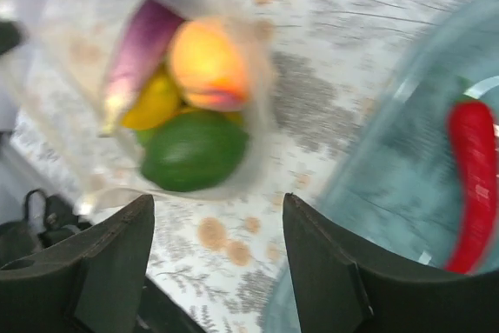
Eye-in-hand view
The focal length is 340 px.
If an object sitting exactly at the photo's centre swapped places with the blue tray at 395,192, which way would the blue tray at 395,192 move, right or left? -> left
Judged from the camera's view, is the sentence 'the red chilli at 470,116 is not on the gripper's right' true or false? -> false
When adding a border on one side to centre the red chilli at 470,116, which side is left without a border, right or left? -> left
